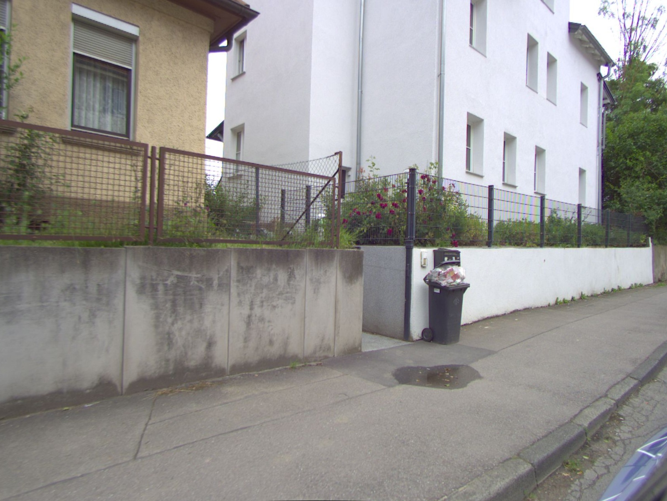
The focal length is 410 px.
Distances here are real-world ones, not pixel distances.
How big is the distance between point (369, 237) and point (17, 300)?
6160 millimetres

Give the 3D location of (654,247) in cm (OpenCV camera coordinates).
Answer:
(1247, -10, 1659)

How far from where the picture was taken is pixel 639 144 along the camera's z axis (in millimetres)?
17869

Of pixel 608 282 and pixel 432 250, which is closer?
pixel 432 250

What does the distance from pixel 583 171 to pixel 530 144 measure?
5.19m

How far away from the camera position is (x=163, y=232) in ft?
12.7

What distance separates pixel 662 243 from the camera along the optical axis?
17.1 metres

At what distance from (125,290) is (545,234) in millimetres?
10276

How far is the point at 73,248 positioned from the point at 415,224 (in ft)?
19.0

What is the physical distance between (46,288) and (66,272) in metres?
0.17

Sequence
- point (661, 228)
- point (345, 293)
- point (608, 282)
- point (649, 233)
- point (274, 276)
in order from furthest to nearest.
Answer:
point (661, 228) → point (649, 233) → point (608, 282) → point (345, 293) → point (274, 276)

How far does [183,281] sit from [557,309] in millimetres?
8005

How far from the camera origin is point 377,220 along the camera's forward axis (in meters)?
7.78

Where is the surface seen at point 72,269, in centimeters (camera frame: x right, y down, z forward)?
(-204, 14, 317)

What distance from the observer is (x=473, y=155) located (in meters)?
10.4

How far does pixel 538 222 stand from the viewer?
11.2 meters

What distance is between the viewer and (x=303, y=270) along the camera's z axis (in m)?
4.75

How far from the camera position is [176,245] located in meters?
3.93

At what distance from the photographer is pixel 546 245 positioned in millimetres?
11427

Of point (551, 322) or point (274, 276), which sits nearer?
point (274, 276)

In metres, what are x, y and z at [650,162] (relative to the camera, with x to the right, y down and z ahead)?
(13.23, -3.54, 17.77)

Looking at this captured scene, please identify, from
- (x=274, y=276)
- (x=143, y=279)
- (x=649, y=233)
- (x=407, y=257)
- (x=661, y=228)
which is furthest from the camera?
(x=661, y=228)
